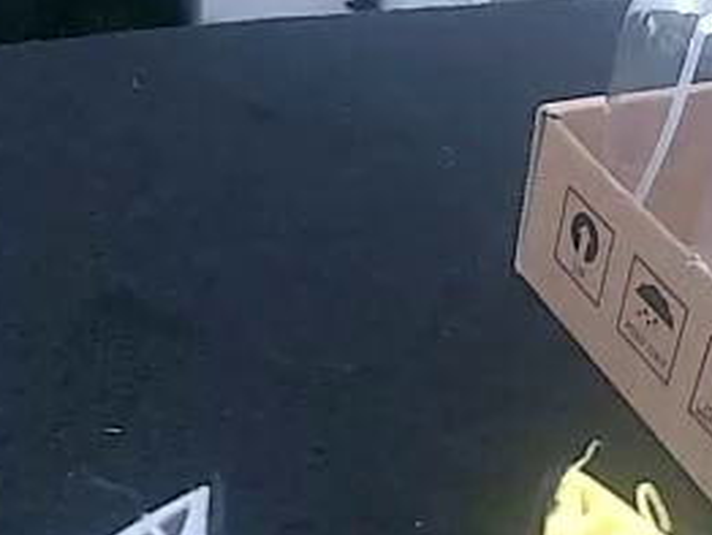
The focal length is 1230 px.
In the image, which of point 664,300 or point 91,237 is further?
point 91,237

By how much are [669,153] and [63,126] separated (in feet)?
0.641

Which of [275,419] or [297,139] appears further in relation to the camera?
[297,139]

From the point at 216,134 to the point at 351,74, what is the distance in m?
0.064

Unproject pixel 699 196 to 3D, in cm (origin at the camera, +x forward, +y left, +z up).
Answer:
(31.1, -8.6, 1.8)

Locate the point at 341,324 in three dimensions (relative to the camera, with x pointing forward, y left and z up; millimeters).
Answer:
(326, 4, -15)

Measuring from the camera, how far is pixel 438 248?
358 millimetres

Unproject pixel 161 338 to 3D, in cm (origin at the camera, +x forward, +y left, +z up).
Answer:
(31.7, 5.0, -1.8)

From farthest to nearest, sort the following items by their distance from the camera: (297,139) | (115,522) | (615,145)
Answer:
(297,139) > (615,145) > (115,522)

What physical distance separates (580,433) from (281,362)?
7.7 cm

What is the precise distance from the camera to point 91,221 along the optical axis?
1.171 ft

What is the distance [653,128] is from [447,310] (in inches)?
2.94

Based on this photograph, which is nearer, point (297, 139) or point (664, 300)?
point (664, 300)

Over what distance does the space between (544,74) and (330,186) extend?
112 mm

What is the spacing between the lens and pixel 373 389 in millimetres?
307

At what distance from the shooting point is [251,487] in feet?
0.908

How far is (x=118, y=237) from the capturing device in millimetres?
351

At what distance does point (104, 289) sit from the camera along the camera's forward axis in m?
0.331

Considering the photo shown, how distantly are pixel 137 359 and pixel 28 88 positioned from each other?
0.475ft

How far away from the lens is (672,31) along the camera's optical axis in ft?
0.925

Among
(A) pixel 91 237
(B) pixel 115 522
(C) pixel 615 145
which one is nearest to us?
(B) pixel 115 522

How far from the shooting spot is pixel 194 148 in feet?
1.290

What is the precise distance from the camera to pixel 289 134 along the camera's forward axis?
404mm
